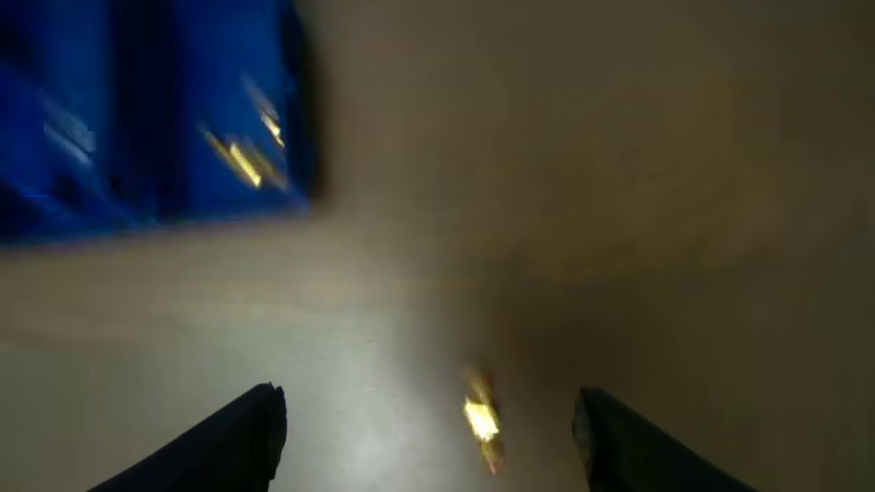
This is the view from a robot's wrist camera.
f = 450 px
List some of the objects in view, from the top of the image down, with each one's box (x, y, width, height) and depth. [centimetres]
blue plastic bag: [0, 0, 313, 242]; 25.9 cm
small shiny gold object: [463, 370, 40, 104]; 28.9 cm

